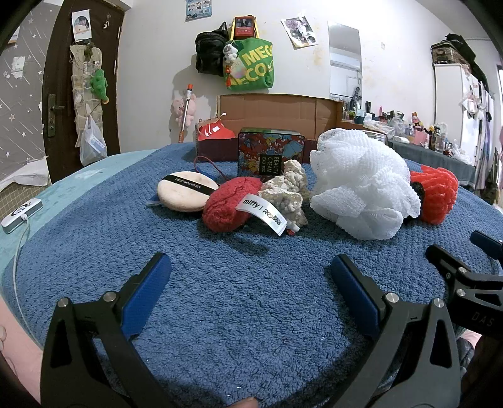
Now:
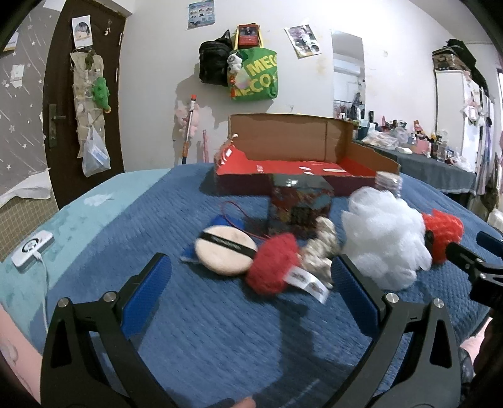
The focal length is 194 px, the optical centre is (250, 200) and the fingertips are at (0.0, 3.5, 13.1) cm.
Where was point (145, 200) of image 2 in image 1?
[131, 169]
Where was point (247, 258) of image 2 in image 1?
[206, 196]
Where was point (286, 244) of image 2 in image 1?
[246, 180]
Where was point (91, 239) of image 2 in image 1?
[74, 200]
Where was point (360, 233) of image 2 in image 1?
[329, 168]
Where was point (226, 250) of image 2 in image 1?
[187, 189]
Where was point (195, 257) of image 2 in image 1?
[157, 198]
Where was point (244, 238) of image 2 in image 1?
[207, 180]
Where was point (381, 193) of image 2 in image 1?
[352, 131]
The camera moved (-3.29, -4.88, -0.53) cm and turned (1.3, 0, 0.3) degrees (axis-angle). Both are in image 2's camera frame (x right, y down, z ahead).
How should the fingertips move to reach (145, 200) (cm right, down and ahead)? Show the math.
Match in image 1: (131, 169)
Lens distortion: too large to triangulate
Depth by eye ~ 31.4 cm
Right of the camera ~ -18.8 cm
Down from the camera ~ -0.1 cm
From the fingertips = (right, down, depth) - fingertips = (-18.8, -0.1, 31.4) - (0.0, 3.5, 13.1) = (-18.8, -3.6, 18.3) cm
Would the fingertips close on that exact spot? no
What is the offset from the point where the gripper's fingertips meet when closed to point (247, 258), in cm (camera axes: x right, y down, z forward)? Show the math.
Match in image 1: (206, 196)
Lens distortion: small
Corrected for the turn = (206, 196) rotated by (-1.3, 0, -0.3) degrees = (206, 201)
Shift in y = 201 - 258 = -57 px
Pixels from centre = 201 - 200 = 1 px
Depth = (focal length * move down - pixels from centre * move ahead) / shift = (194 * (-4.88) - 1 * (-0.53)) / (-57) = (-946.72 - (-0.53)) / (-57) = -946.19 / (-57) = 16.6 cm
Right of the camera = (x - centre x) * depth / focal length = (247 - 250) * 16.6 / 194 = -0.3 cm
Down from the camera = (y - centre y) * depth / focal length = (258 - 200) * 16.6 / 194 = 5.0 cm
From the fingertips = (right, down, depth) - fingertips = (-0.3, 5.0, 16.6) - (0.0, 3.5, 13.1) = (-0.3, 1.5, 3.5) cm
Would the fingertips close on that exact spot? no
